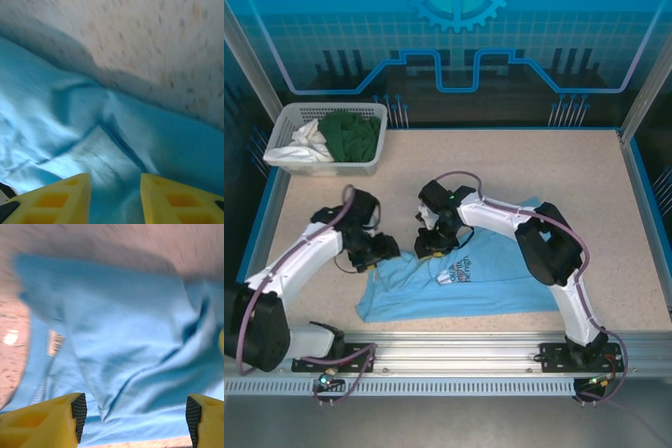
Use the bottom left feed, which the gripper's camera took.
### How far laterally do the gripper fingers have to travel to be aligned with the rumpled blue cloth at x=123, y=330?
To be in line with the rumpled blue cloth at x=123, y=330, the fingertips should slide 9 millimeters to the left.

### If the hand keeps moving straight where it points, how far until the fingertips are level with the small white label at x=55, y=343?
Projected onto the approach axis, the distance from the fingertips to the small white label at x=55, y=343 comes to 64 millimeters.

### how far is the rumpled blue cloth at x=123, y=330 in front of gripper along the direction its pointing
For the fingertips to be even with the rumpled blue cloth at x=123, y=330, the arm must advance 53 millimeters.

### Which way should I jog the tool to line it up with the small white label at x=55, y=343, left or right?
With respect to the fingers, the small white label at x=55, y=343 is located on the left.

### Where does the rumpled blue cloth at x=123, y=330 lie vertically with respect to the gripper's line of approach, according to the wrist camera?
The gripper's vertical error to the rumpled blue cloth at x=123, y=330, expressed in its own frame, is 15 millimeters up.

